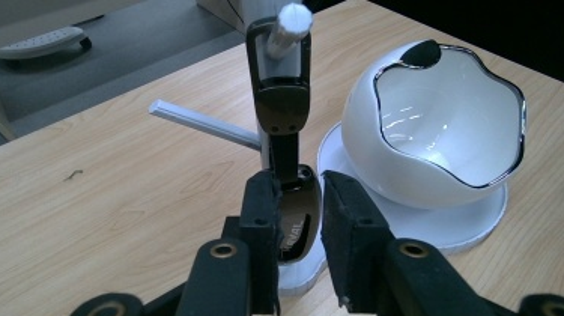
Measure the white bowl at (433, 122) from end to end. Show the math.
Physical size ≈ 12.3 cm
Endpoints: (363, 73), (502, 184)
Apparent size = √((502 − 363)² + (184 − 73)²) = 178 px
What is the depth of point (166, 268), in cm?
26.6
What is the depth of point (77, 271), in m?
0.268
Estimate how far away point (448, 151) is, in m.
0.292
